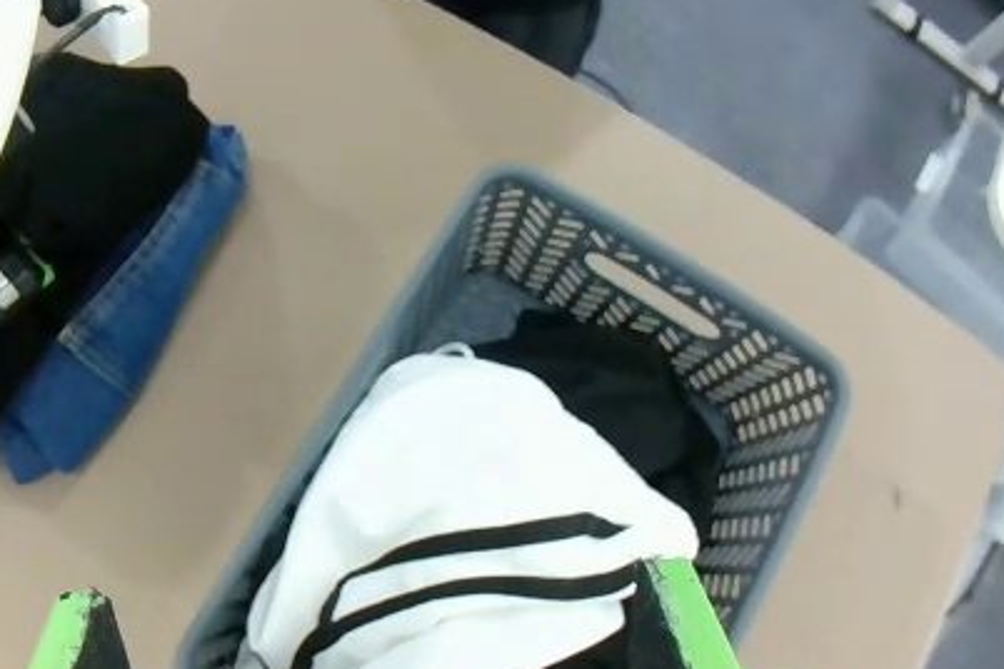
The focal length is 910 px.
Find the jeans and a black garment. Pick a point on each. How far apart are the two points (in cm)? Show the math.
Jeans: pixel (88, 380), depth ≈ 47.5 cm
Black garment: pixel (111, 151), depth ≈ 44.5 cm
Gap in the image plane ≈ 12.1 cm
Depth gap = 47.5 - 44.5 = 3.0 cm
Total distance = √(gap in the image plane² + depth gap²) = √(12.1² + 3.0²) = 12.5 cm
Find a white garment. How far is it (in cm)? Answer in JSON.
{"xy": [455, 445], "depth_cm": 39.8}
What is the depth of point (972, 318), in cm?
143.8
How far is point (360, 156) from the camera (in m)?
0.57
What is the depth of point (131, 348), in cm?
48.6
